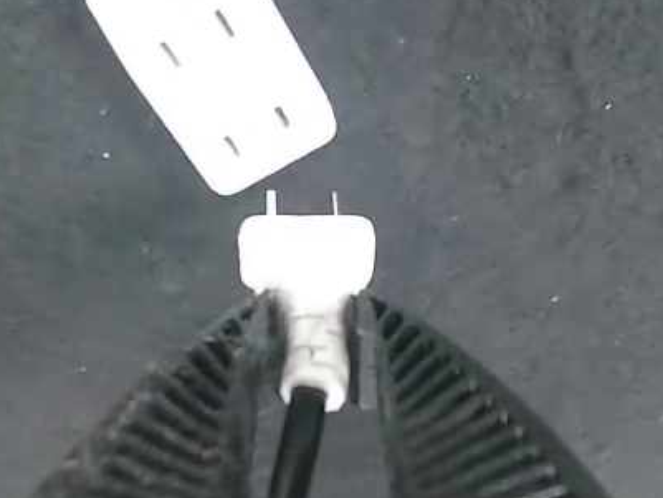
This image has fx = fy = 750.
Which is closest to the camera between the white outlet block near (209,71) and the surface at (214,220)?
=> The white outlet block near (209,71) is closer.
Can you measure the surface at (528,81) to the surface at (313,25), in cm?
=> roughly 5.3 cm
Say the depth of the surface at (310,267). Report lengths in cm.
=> The camera is 13.8 cm from the surface at (310,267).
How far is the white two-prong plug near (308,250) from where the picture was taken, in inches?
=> The camera is 5.4 in from the white two-prong plug near (308,250).
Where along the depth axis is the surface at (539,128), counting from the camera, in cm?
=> Roughly 18.1 cm from the viewpoint.
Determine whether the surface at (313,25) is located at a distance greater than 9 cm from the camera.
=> Yes.
